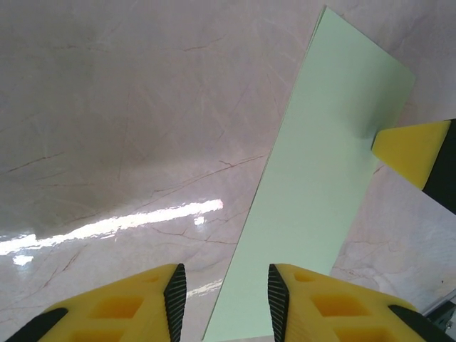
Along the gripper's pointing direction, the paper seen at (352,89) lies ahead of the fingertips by 9.4 cm.
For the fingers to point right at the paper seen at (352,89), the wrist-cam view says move up.
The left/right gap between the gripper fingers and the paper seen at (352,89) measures 7.2 cm to the right.
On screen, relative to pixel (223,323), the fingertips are higher.
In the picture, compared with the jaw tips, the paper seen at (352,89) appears higher.
